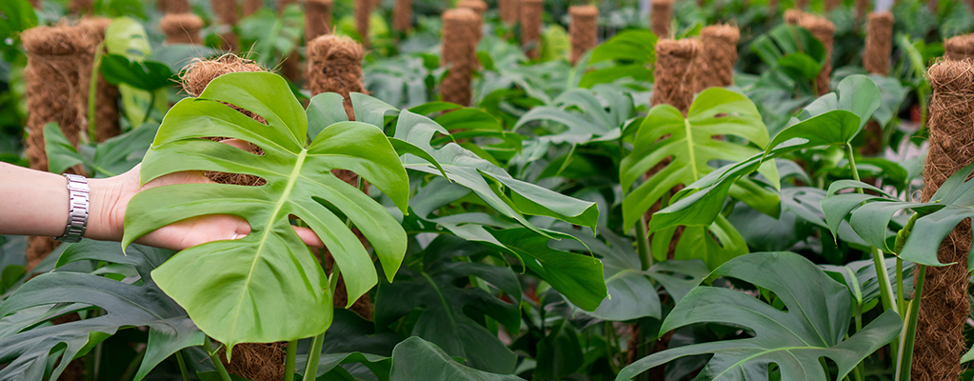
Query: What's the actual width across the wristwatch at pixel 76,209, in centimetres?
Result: 1.5 cm
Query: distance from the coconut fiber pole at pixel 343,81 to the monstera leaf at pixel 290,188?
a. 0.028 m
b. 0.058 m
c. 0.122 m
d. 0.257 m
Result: d
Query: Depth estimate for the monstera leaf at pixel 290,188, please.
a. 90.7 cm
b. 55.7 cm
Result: b
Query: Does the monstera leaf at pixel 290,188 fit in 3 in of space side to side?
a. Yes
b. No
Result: b
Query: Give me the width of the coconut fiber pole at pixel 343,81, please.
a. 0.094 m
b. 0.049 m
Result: b
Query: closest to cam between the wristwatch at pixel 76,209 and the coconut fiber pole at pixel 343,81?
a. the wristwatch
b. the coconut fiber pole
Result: a
